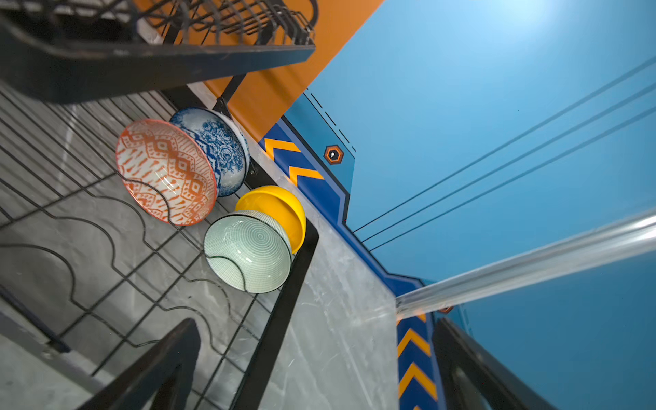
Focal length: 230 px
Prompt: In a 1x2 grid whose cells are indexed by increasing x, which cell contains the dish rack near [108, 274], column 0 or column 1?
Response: Column 0

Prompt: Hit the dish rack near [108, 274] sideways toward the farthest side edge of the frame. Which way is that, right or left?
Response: Right

